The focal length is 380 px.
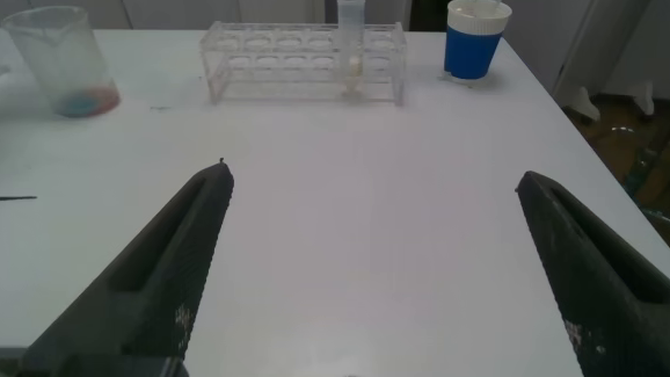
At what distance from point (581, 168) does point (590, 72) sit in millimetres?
1589

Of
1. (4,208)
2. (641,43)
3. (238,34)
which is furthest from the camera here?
(641,43)

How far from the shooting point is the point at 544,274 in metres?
0.284

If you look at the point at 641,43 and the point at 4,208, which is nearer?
the point at 4,208

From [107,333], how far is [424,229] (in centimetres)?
27.8

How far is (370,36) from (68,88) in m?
0.356

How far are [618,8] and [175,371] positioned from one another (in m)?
1.903

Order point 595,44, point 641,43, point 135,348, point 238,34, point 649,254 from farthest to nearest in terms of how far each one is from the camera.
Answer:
point 641,43 > point 595,44 > point 238,34 > point 649,254 > point 135,348

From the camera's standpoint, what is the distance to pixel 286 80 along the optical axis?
1.543 feet

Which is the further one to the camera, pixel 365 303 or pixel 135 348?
pixel 365 303

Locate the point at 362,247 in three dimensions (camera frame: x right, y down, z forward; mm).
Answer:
(22, 48, 307)

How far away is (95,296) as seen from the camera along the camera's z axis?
7.5 centimetres

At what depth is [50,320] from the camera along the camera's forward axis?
26.3 centimetres

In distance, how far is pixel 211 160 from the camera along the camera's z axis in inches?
15.40

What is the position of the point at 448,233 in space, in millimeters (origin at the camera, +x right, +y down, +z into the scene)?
(96, 38, 315)

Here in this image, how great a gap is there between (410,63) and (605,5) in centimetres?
128.9

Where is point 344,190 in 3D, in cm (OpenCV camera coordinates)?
(1.0, 0.2, 35.6)

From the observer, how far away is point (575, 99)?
1663 millimetres

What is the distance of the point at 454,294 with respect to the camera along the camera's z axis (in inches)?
10.76

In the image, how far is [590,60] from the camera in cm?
155.6

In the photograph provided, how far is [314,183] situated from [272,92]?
17.9 centimetres

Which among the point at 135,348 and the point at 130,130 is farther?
the point at 130,130

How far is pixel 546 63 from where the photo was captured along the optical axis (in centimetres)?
150.4
